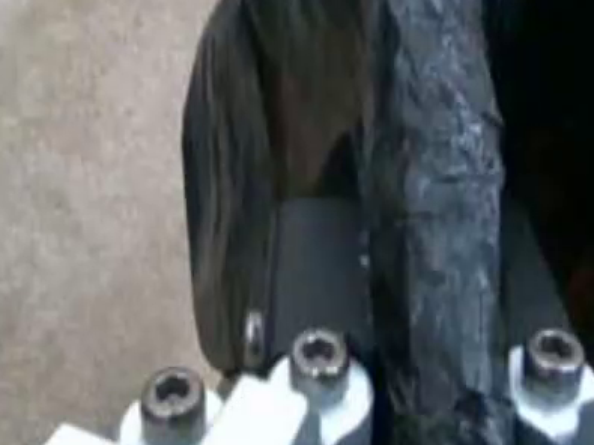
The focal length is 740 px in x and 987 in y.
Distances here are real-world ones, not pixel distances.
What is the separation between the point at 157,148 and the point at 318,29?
49.3cm

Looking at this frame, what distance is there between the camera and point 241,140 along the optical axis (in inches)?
5.75

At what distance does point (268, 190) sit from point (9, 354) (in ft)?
1.228

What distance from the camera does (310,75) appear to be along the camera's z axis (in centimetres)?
12.4

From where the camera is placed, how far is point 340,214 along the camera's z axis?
0.372 feet

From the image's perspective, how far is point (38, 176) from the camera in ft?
1.759

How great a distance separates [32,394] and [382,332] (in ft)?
1.337

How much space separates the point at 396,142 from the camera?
3.88 inches

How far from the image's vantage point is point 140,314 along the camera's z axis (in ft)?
1.702

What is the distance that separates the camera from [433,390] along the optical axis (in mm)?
89

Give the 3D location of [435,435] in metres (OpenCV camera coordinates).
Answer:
(0.017, 0.019, 0.088)

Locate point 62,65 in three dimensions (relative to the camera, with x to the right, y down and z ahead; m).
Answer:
(-0.189, -0.096, 0.596)

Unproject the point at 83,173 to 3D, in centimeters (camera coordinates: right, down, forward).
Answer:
(-15.9, -2.8, 55.5)

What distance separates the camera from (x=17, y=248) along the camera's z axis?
50.1 centimetres

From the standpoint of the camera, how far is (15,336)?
47.2cm
